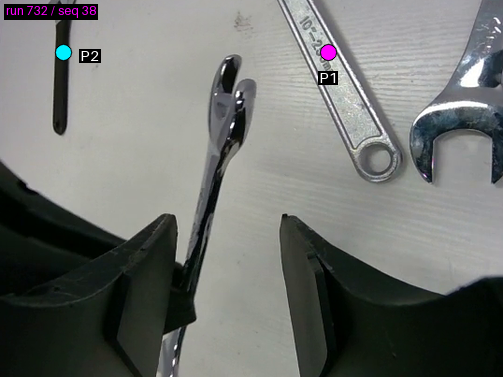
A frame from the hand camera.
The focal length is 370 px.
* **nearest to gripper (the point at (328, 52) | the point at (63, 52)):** the point at (328, 52)
